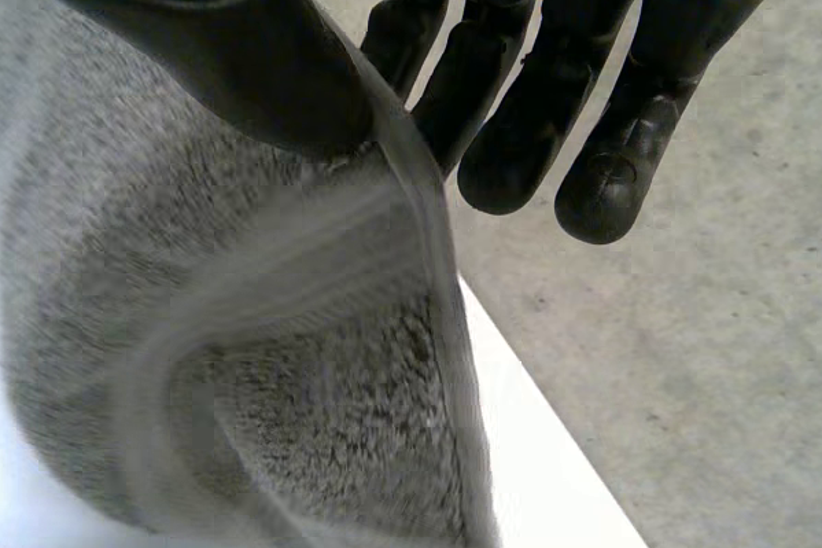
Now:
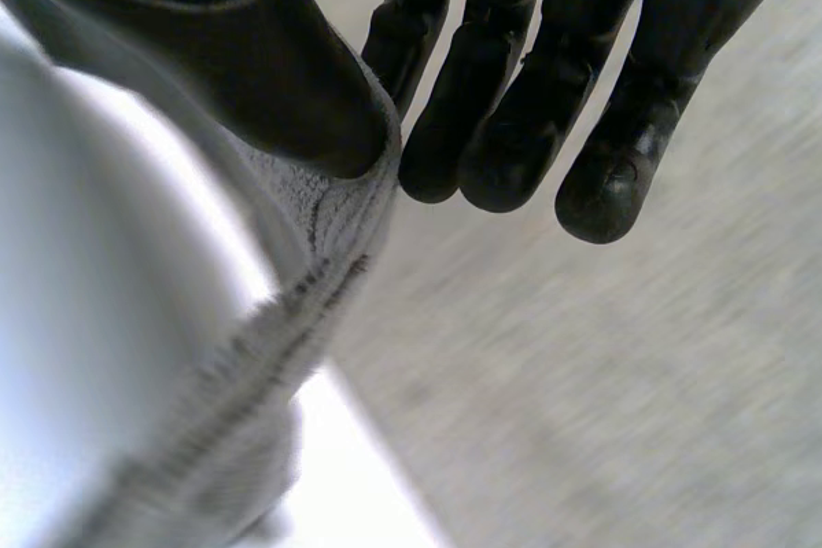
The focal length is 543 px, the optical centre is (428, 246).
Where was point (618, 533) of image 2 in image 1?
[702, 411]
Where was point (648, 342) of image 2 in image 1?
[737, 265]
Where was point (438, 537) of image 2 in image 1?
[555, 410]
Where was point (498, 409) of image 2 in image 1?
[607, 316]
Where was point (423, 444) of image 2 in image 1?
[544, 340]
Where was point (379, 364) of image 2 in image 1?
[508, 278]
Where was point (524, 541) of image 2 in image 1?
[625, 415]
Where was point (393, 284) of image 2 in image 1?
[519, 215]
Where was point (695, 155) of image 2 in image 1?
[792, 106]
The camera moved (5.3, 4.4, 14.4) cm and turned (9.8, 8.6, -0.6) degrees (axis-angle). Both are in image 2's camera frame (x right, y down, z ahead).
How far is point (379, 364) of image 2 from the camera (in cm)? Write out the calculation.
In image 1: (508, 278)
Lens distortion: small
Corrected for the turn = (508, 278) rotated by (-9.8, -8.6, 0.6) degrees = (426, 373)
Parallax in x = 426 − 379 = 47 px
Pixels from centre = 426 − 428 = -2 px
Depth = (focal length × move right − pixels from centre × move ahead) / parallax = (543 × 5.3 − (-2) × 14.4) / 47 = (2877.9 − (-28.8)) / 47 = 2906.7 / 47 = 61.8 cm
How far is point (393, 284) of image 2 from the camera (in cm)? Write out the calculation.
In image 1: (519, 215)
Lens distortion: small
Corrected for the turn = (519, 215) rotated by (-9.8, -8.6, 0.6) degrees = (437, 309)
Parallax in x = 437 − 393 = 44 px
Pixels from centre = 437 − 428 = 9 px
Depth = (focal length × move right − pixels from centre × move ahead) / parallax = (543 × 5.3 − 9 × 14.4) / 44 = (2877.9 − 129.6) / 44 = 2748.3 / 44 = 62.5 cm
